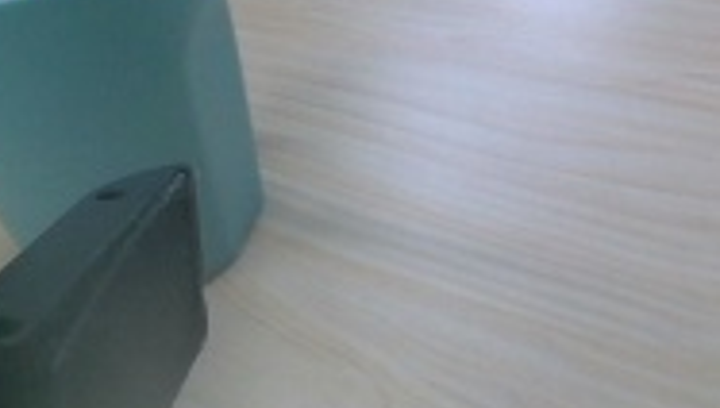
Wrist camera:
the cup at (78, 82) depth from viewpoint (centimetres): 21
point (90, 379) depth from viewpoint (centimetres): 8
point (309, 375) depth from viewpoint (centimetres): 22
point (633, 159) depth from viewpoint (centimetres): 26
